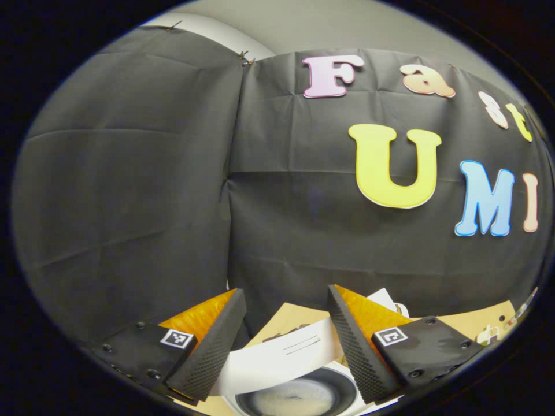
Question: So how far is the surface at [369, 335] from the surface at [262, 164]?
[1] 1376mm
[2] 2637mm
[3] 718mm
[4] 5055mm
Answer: [3] 718mm

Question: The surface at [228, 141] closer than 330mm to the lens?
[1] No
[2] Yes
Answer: [1] No

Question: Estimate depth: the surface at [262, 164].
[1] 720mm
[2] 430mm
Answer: [1] 720mm

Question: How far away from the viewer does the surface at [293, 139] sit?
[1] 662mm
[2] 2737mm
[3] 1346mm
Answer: [1] 662mm

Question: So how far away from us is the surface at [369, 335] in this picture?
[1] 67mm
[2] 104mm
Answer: [1] 67mm

